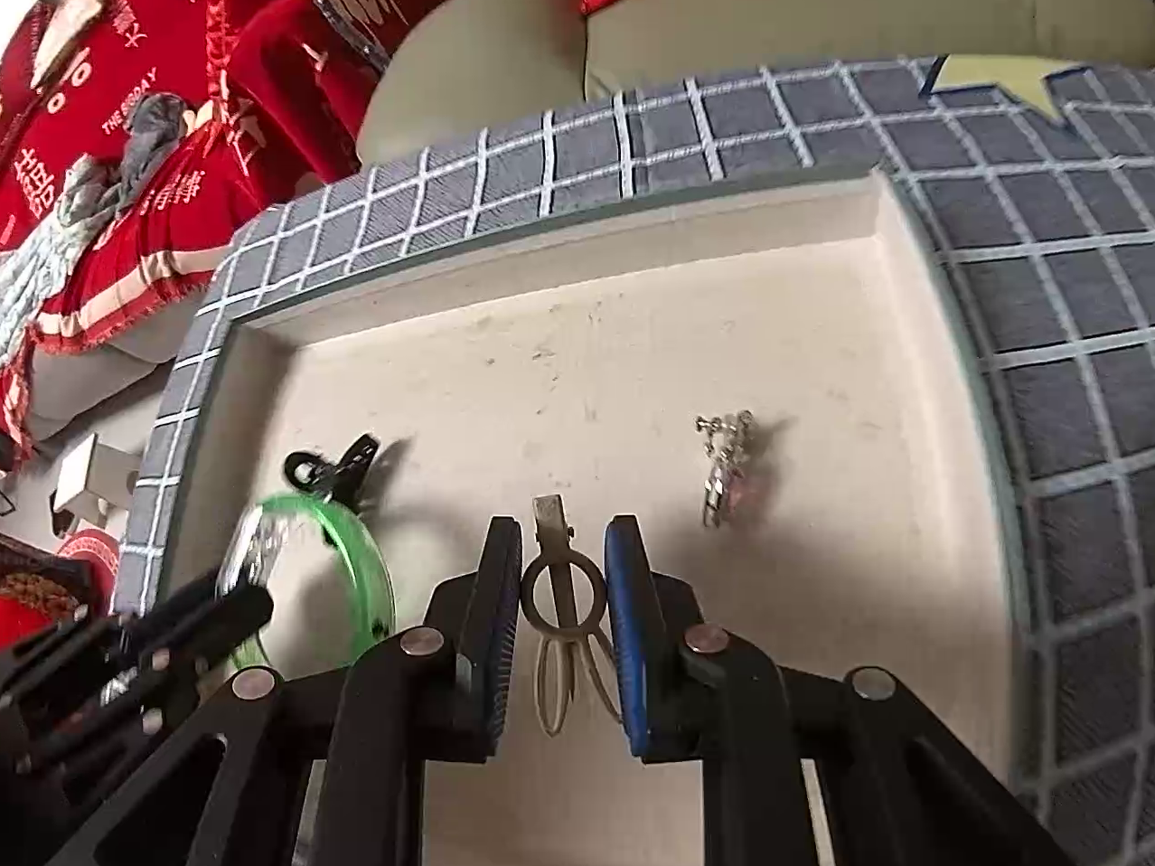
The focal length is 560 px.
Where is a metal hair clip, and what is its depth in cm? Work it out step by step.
Location: (727, 437)
Opposite edges: (723, 416), (730, 509)
Size in pixels = √((730 − 723)² + (509 − 416)²) = 93 px
Physical size ≈ 2.6 cm
Distance = focal length × physical size / size in pixels = 560 × 2.6 / 93 = 15.7 cm
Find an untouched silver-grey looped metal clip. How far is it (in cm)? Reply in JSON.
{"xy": [566, 641], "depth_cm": 11.9}
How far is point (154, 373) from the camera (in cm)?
143.7
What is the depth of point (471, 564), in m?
0.171
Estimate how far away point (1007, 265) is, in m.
0.146
